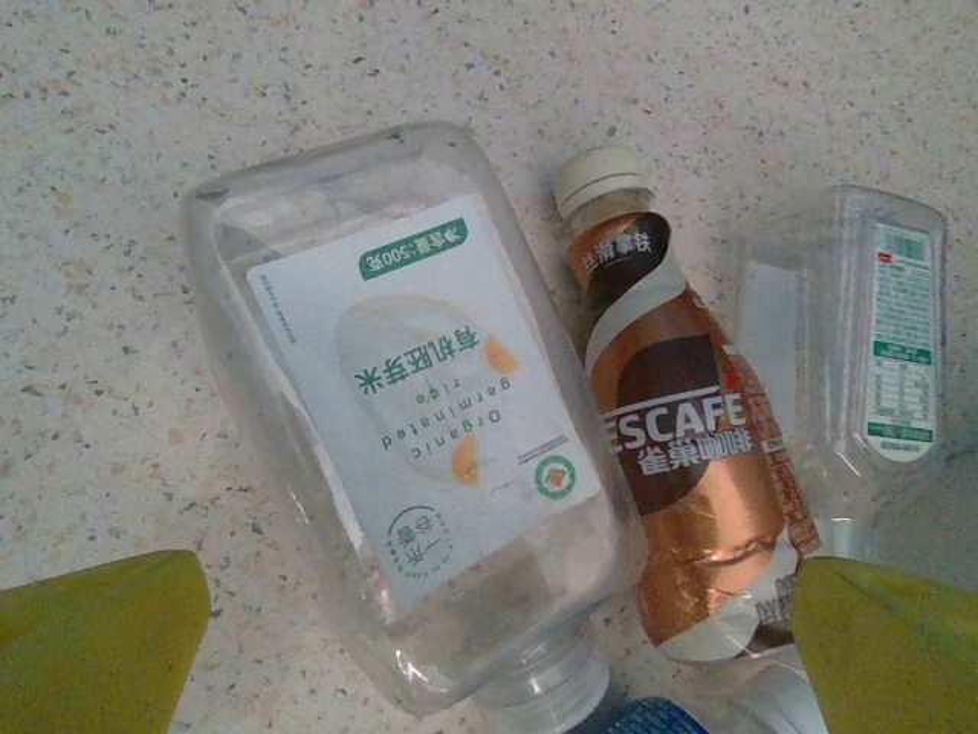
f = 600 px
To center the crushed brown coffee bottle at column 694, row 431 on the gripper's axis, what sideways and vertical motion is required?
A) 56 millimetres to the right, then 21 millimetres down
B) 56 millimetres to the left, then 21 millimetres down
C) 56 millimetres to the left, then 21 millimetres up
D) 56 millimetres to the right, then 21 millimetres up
A)
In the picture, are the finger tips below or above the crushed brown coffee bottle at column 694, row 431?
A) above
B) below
B)
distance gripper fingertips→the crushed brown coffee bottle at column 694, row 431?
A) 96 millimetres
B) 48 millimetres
A)
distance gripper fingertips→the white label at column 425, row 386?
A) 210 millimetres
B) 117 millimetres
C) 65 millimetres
C)
